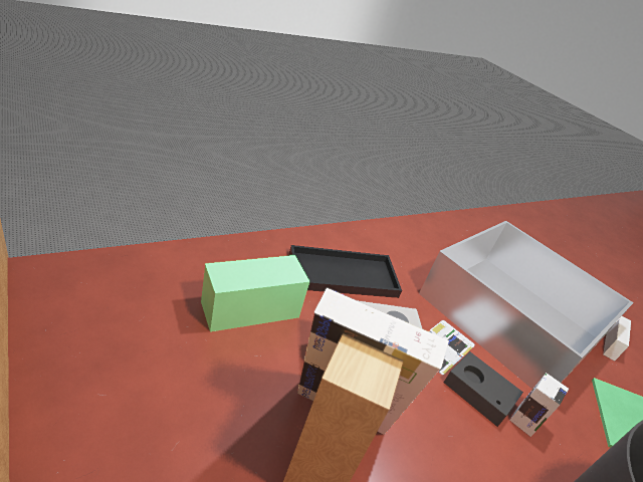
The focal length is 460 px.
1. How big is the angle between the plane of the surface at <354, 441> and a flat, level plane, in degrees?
90°
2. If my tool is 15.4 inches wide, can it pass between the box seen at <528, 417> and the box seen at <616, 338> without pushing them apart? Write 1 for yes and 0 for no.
0
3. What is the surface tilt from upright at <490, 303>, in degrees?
0°
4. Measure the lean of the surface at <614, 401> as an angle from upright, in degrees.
90°
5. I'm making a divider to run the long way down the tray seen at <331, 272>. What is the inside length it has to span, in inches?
5.9 inches
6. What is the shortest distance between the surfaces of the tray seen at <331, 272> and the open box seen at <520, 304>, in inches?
1.4 inches
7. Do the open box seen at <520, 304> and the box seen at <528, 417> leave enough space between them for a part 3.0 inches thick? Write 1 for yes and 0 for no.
0
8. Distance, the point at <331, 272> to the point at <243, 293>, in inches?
7.2 inches
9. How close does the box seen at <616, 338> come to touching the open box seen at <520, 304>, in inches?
0.3 inches
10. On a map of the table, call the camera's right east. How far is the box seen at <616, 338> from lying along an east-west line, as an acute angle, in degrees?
56°
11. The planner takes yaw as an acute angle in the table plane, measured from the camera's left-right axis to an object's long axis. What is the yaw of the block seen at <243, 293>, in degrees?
24°
